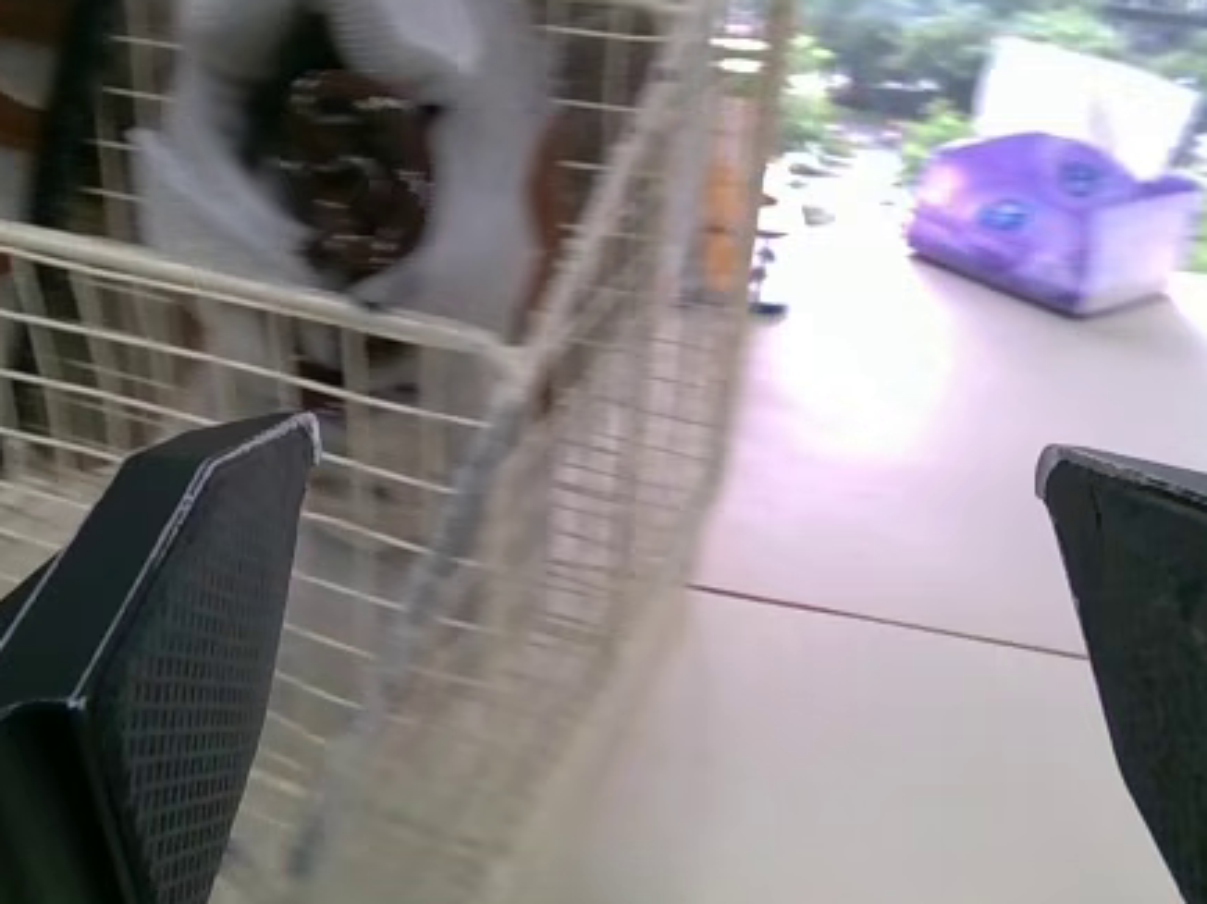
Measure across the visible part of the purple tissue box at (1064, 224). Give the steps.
Actual span ≈ 15.7 cm
Endpoints: (921, 175), (1181, 264)
Span in the image = √((1181 − 921)² + (264 − 175)²) = 275 px
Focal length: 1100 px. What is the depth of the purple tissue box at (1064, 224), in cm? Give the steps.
Distance = focal length × actual span ÷ span in the image = 1100 × 15.7 ÷ 275 = 62.8 cm
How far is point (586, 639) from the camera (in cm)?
27.4
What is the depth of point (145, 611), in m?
0.065
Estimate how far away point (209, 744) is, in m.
0.074
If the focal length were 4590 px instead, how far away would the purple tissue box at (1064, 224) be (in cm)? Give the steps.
Distance = focal length × actual span ÷ span in the image = 4590 × 15.7 ÷ 275 = 262.0 cm
